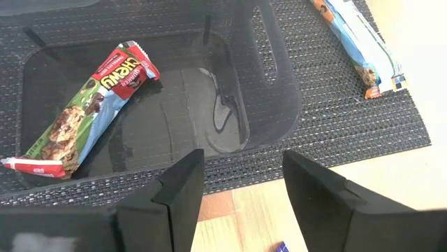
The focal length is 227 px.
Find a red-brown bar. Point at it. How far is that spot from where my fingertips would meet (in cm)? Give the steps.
Where the fingertips would meet: at (245, 164), depth ≈ 10.9 cm
Red-brown bar: at (83, 105), depth ≈ 15.6 cm
Forward = object depth - fingertip depth = 15.6 - 10.9 = 4.7 cm
Right of the fingertips ≈ -10.8 cm
Down from the fingertips ≈ -3.2 cm
Straight-line distance = √(forward² + right² + down²) = √(4.7² + (-10.8)² + (-3.2)²) = 12.2 cm
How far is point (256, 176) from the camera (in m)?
0.18
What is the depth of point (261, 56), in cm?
21.5
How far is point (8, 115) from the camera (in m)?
0.17
